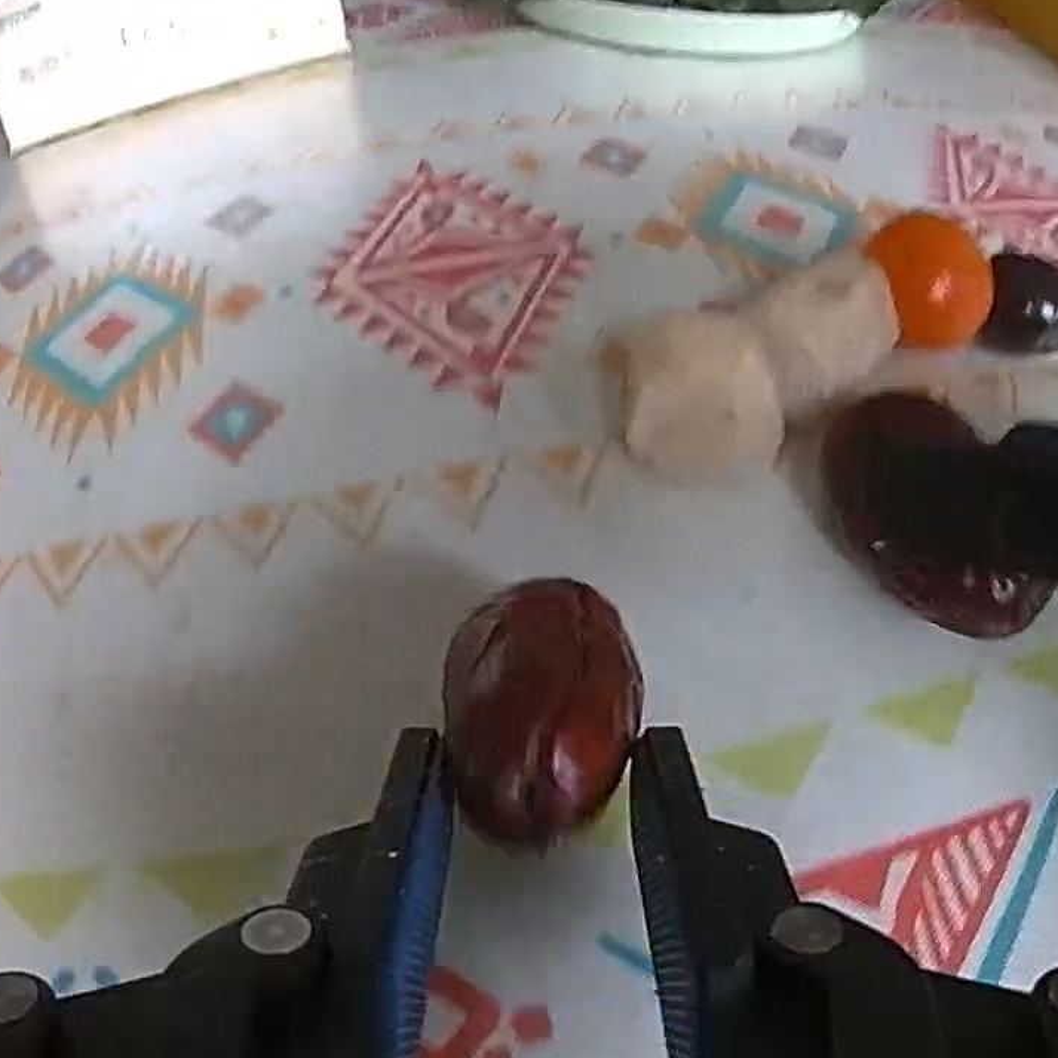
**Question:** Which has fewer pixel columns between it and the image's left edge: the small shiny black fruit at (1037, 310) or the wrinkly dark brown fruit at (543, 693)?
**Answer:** The wrinkly dark brown fruit

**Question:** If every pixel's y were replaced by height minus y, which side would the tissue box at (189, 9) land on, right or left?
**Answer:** Left

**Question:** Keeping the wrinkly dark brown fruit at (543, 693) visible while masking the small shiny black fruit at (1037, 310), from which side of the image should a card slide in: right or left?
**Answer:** Right

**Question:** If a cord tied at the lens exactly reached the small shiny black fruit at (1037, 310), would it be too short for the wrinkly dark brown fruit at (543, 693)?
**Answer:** No

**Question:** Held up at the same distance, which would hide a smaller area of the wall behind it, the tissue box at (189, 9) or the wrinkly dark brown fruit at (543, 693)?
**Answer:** The wrinkly dark brown fruit

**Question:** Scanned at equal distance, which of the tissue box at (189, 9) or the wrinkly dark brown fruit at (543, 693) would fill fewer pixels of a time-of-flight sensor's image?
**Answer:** The wrinkly dark brown fruit

